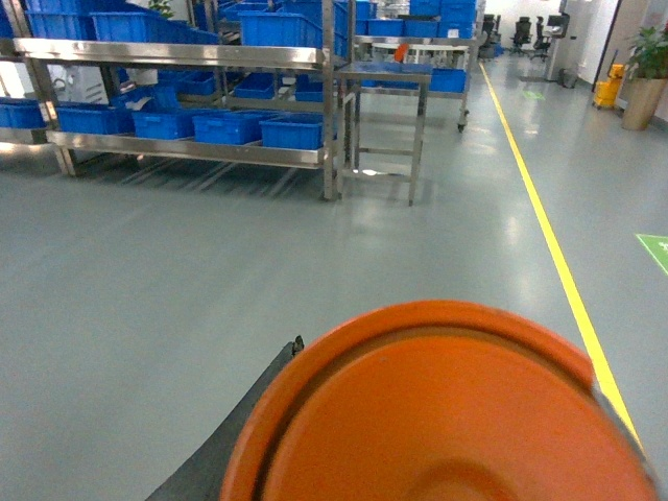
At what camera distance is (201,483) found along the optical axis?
80mm

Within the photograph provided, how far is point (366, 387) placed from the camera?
0.09 metres

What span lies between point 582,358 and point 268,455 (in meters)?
0.07

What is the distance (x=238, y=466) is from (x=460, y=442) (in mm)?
45

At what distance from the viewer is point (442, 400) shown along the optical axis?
9.0cm

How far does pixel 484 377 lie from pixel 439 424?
0.01m

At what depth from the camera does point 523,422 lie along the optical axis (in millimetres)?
85

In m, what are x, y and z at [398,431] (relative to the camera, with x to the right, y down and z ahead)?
(0.012, 0.036, 0.089)

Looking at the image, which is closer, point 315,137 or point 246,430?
point 246,430

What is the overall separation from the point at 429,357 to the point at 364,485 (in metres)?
0.03

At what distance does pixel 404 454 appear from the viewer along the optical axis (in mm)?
87

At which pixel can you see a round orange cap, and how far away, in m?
(438,416), 0.089 m

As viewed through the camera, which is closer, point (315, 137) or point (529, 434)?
point (529, 434)

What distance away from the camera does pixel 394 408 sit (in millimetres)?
91

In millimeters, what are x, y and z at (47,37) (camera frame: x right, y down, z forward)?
(-1735, -1328, 2473)

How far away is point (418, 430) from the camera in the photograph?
8.9 centimetres

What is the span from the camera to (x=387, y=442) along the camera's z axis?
8.7 cm
